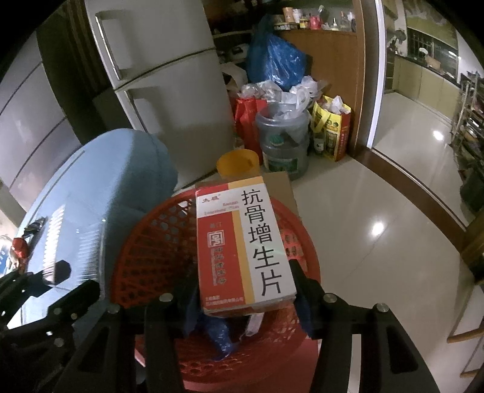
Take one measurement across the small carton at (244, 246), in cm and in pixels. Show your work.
Real span: about 4.7 cm
Opposite edges: (197, 256), (281, 240)
Span in the image = sqrt((281 - 197)^2 + (256 - 240)^2) = 86 px
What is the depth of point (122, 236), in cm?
21.6
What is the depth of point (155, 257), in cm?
26.0
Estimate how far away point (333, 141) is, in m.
0.96
